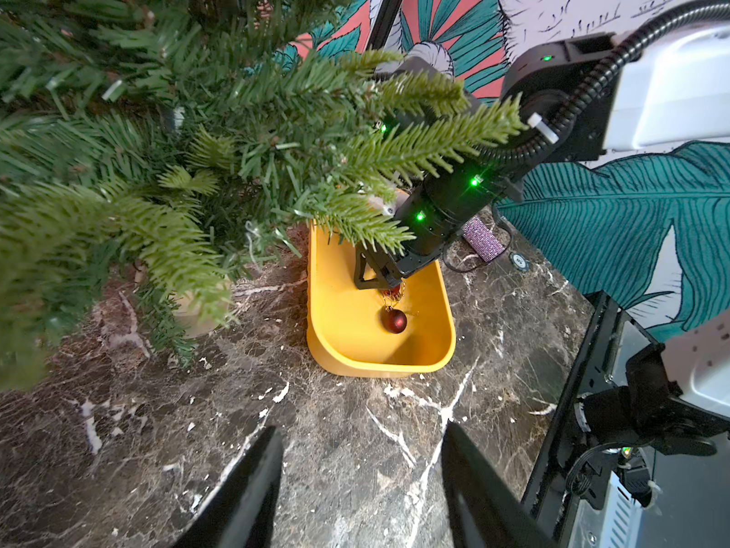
Prompt: If the hand keeps moving straight where it points, how far until the fingertips are level with the red ball located at x=393, y=316? Report lengths in inches. Tell me briefly.
Response: Roughly 9.6 inches ahead of the tips.

Prompt: How far does the red ball located at x=393, y=316 sit to either side of the jaws? Report lengths in inches. Tell me briefly.
Response: 1.6 inches to the right.

